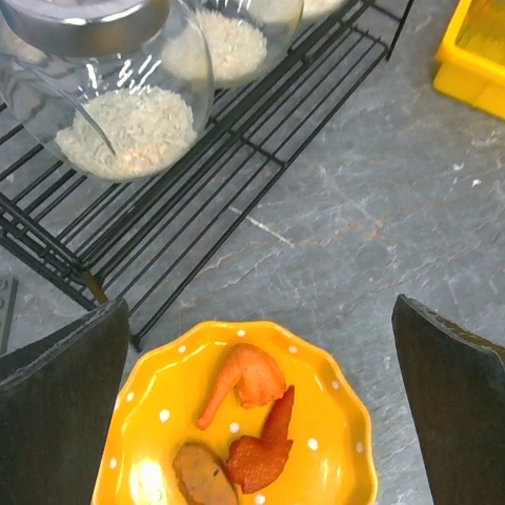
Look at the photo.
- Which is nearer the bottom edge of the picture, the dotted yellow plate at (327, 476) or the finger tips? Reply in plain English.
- The dotted yellow plate at (327, 476) is closer to the bottom edge than the finger tips.
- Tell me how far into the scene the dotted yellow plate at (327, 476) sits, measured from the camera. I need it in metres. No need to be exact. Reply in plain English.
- From the lens, the dotted yellow plate is about 0.33 metres away.
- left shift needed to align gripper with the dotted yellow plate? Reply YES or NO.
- NO
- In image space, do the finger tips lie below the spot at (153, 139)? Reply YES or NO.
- YES.
